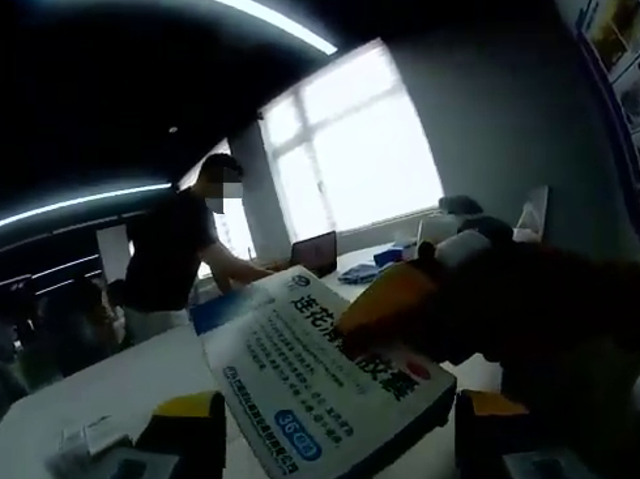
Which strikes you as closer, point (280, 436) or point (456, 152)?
point (280, 436)

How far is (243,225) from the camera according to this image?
382.2 cm

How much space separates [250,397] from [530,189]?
2.37 metres

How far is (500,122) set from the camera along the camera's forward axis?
1.74m

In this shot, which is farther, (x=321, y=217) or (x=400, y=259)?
(x=321, y=217)

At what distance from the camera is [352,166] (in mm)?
2706

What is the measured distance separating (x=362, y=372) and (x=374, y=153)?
8.678ft

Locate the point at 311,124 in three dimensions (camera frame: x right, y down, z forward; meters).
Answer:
(-0.114, -1.284, 2.900)

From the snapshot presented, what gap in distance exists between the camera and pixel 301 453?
61 millimetres

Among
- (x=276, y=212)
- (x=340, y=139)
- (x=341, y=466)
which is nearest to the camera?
(x=341, y=466)

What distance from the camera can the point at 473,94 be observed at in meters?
1.82

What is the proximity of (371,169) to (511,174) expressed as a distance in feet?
4.28

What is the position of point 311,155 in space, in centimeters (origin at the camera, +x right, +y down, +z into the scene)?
(-10.5, -93.0, 298.1)

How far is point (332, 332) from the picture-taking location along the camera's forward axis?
104 mm

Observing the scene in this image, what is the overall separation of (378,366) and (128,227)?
6.51 metres

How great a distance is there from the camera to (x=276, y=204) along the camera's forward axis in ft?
10.98

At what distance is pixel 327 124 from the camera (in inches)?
109.47

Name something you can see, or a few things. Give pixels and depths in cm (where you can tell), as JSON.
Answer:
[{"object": "laptop", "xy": [314, 252]}, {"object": "bright window", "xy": [350, 152]}, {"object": "dark shirt", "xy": [174, 249], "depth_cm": 105.6}]
